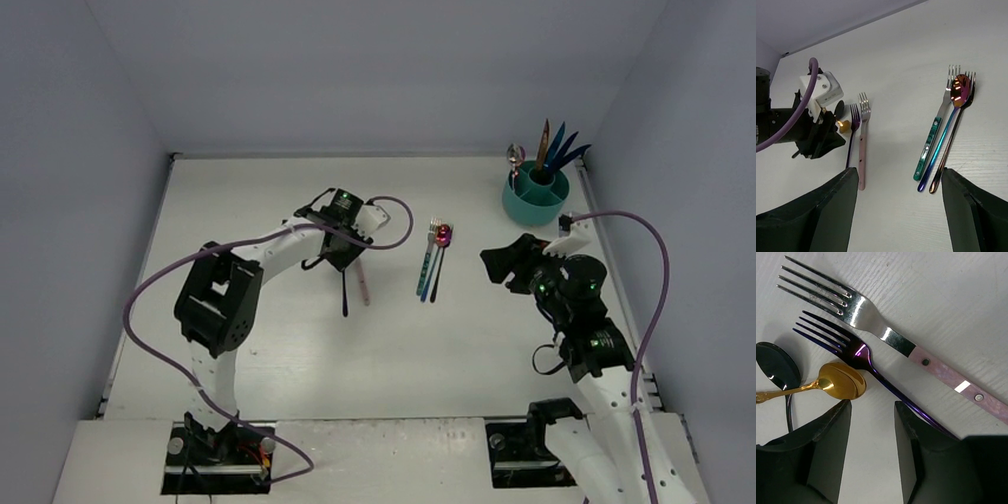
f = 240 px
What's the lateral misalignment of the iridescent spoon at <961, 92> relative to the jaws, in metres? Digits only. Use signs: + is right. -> 0.102
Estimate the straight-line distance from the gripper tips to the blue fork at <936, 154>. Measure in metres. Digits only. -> 0.253
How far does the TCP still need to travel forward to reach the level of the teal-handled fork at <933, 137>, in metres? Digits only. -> 0.186
